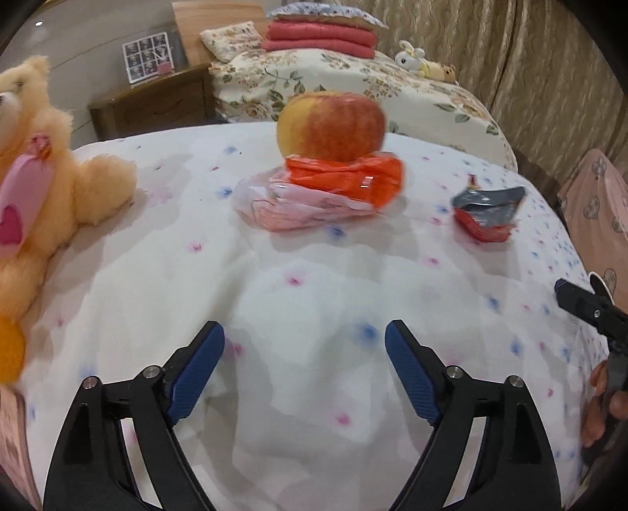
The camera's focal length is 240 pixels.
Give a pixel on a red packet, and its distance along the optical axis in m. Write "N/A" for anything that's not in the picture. (487, 214), 0.142 metres
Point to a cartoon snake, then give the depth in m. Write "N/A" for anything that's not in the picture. N/A
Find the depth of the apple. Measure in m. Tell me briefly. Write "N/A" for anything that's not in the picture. In camera coordinates, the apple has a depth of 0.145 metres.
